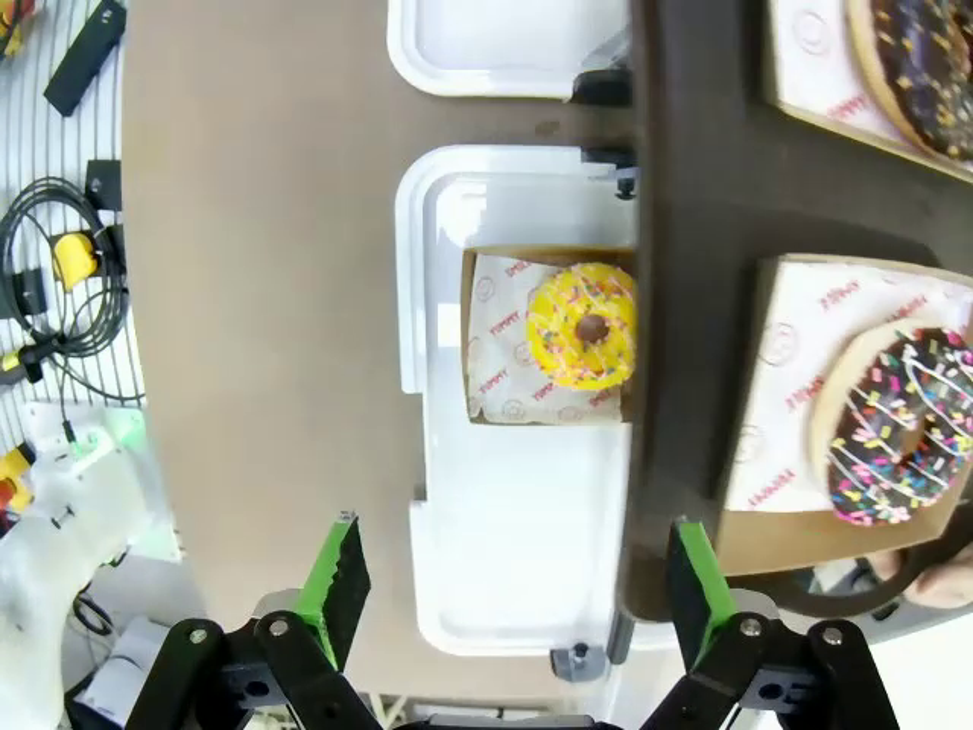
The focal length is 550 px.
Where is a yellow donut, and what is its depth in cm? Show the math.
Location: (583, 311)
Edges: (582, 265), (582, 388)
Size in pixels = 388 - 265 = 123 px
Physical size ≈ 8.9 cm
Distance from the camera = focal length · physical size / size in pixels = 550 · 8.9 / 123 = 39.8 cm
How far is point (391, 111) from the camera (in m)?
0.366
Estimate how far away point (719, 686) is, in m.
0.074
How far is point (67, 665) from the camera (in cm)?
191.1
